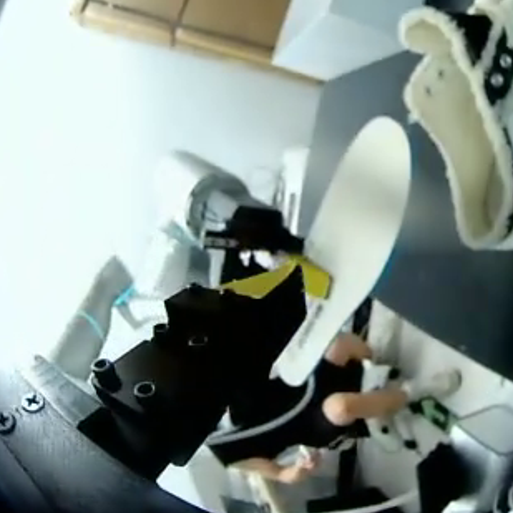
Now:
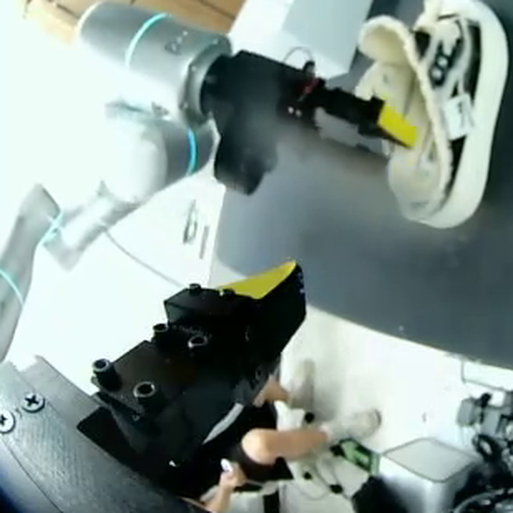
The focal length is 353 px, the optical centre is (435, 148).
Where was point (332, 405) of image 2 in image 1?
[415, 363]
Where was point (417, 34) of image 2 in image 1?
[471, 23]
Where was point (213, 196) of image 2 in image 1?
[298, 164]
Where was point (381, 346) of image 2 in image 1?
hidden
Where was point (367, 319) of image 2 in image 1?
[432, 331]
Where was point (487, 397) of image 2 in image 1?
out of view
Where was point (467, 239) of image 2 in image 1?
out of view
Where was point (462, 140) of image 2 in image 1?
out of view
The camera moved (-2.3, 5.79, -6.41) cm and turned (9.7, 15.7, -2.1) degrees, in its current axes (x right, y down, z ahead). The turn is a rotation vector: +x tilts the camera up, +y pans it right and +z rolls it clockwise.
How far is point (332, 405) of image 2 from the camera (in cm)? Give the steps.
In image 1: (415, 363)
Lens distortion: too large to triangulate
Depth by eye ≈ 120.3 cm
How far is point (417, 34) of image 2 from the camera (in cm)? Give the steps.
In image 1: (471, 23)
Lens distortion: too large to triangulate
Depth by eye ≈ 32.0 cm
